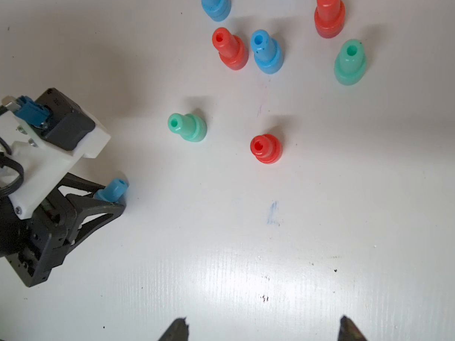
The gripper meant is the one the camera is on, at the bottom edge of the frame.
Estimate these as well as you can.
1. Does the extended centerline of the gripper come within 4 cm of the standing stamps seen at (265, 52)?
no
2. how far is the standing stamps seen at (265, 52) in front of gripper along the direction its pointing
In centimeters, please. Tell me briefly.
Close to 18.0 cm.
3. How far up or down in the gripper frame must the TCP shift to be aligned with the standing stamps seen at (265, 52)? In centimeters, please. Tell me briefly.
The gripper should go 9.3 cm up.
